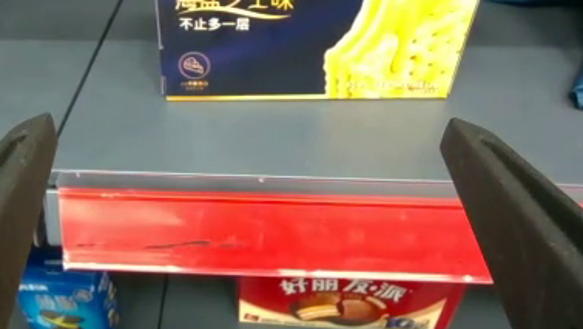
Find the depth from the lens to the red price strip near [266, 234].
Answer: Approximately 250 mm.
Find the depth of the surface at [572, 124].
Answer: Approximately 299 mm.
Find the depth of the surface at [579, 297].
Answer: Approximately 86 mm.
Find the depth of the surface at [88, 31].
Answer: Approximately 335 mm.
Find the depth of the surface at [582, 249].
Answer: Approximately 95 mm.
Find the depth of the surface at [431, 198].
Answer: Approximately 254 mm.
